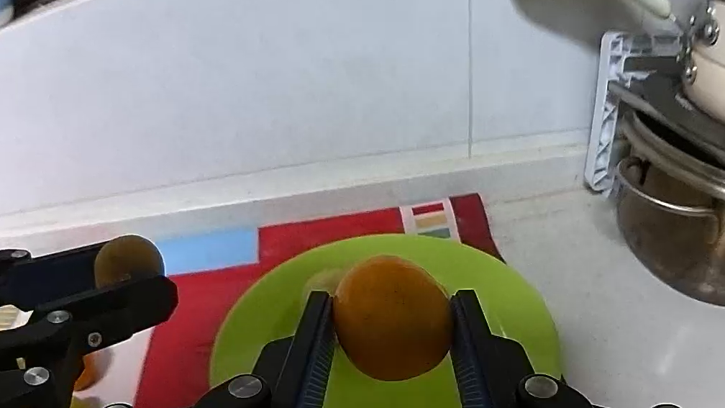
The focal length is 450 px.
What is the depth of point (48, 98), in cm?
30.7
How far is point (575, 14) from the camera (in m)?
0.358
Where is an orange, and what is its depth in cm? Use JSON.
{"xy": [394, 317], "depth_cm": 10.2}
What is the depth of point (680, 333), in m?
0.262
